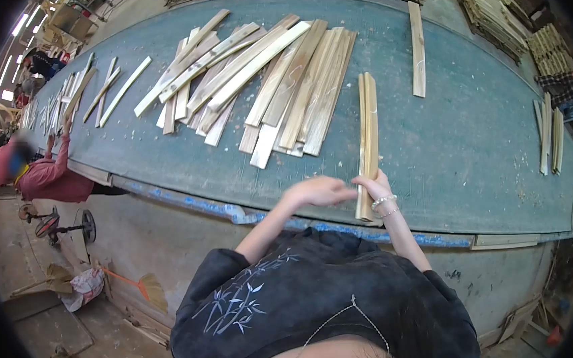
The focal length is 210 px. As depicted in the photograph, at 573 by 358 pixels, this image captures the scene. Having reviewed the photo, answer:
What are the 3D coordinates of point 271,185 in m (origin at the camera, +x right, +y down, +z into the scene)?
(-0.041, 0.017, 0.555)

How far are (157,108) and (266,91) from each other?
0.454 m

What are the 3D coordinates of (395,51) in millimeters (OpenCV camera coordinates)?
(376, -441, 541)

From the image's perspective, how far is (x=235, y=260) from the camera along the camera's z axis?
32.1 centimetres

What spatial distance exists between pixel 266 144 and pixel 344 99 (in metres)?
0.265

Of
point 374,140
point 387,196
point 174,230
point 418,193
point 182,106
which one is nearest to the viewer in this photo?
point 387,196

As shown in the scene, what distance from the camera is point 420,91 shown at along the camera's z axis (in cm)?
51.5

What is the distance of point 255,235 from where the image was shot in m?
0.354

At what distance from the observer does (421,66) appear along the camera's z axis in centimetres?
49.6

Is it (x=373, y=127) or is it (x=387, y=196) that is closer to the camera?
(x=387, y=196)

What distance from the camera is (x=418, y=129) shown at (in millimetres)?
535

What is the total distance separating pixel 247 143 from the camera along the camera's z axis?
0.579 m

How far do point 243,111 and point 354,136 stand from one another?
0.337 m

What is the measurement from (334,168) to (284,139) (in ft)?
0.514

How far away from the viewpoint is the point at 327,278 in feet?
0.650

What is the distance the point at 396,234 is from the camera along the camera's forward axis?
1.137 ft

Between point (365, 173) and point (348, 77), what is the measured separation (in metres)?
0.334

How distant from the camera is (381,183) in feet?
1.302

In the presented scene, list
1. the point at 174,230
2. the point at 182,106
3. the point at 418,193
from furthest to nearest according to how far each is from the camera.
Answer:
the point at 174,230, the point at 182,106, the point at 418,193

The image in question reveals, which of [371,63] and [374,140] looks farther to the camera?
[371,63]

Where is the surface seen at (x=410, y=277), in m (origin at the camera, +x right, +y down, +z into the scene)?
(0.168, 0.135, 0.221)

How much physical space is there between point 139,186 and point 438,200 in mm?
1047
